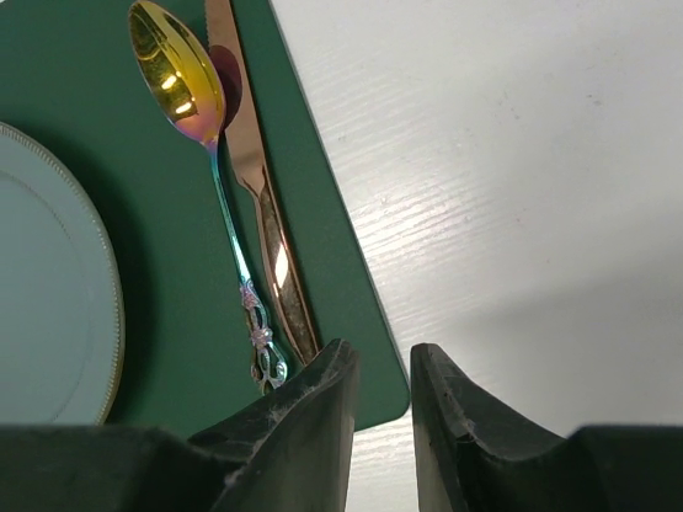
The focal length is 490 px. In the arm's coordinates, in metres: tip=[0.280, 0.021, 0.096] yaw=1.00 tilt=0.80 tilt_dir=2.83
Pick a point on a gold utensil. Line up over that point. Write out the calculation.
Gold utensil: at (179, 72)
Where the gripper would land: (430, 309)
Gap right in the picture ~ -0.115 m
Gap up in the picture ~ 0.111 m
Picture right, in the arm's axes = (cos(yaw), sin(yaw)) = (cos(1.00), sin(1.00)) = (0.540, 0.841)
Picture up, in the arm's axes = (-sin(yaw), cos(yaw)) = (-0.841, 0.540)
Move = gap right * picture right + gap up * picture up = -0.115 * (0.540, 0.841) + 0.111 * (-0.841, 0.540) = (-0.155, -0.037) m
New position = tip + move = (0.280, 0.021) + (-0.155, -0.037) = (0.125, -0.016) m
Length of the move = sqrt((-0.155)**2 + (-0.037)**2) = 0.159 m
Lined up to begin with (within 0.02 m)? 0.159 >= 0.02, so no
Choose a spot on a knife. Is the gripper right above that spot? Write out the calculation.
Knife: at (241, 129)
Where the gripper would land: (430, 309)
Gap right in the picture ~ -0.097 m
Gap up in the picture ~ 0.088 m
Picture right, in the arm's axes = (cos(yaw), sin(yaw)) = (cos(1.00), sin(1.00)) = (0.540, 0.841)
Picture up, in the arm's axes = (-sin(yaw), cos(yaw)) = (-0.841, 0.540)
Move = gap right * picture right + gap up * picture up = -0.097 * (0.540, 0.841) + 0.088 * (-0.841, 0.540) = (-0.126, -0.034) m
New position = tip + move = (0.280, 0.021) + (-0.126, -0.034) = (0.154, -0.013) m
Length of the move = sqrt((-0.126)**2 + (-0.034)**2) = 0.131 m
Lined up (within 0.02 m)? 0.131 >= 0.02, so no
